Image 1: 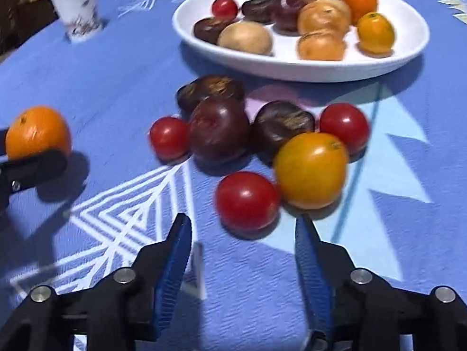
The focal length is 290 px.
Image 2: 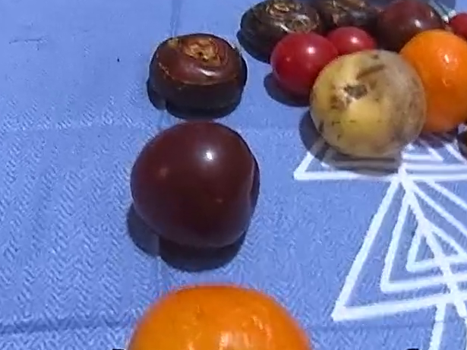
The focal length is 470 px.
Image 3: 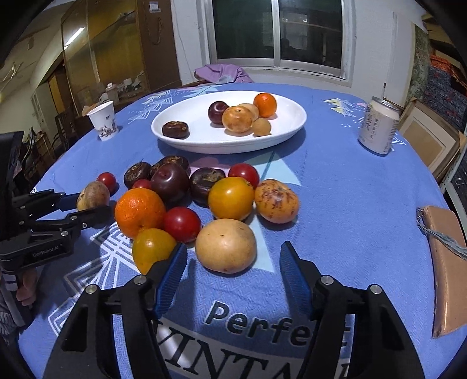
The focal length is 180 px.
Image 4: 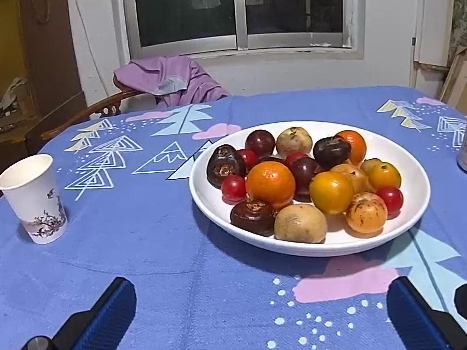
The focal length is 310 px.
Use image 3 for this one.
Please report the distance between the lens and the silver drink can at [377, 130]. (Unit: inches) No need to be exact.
The silver drink can at [377, 130] lies at roughly 8 in from the camera.
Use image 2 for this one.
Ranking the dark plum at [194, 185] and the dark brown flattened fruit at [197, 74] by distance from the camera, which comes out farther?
As for the dark plum at [194, 185] and the dark brown flattened fruit at [197, 74], the farther away is the dark brown flattened fruit.
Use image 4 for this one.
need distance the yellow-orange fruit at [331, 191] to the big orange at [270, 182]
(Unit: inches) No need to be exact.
The yellow-orange fruit at [331, 191] and the big orange at [270, 182] are 2 in apart.
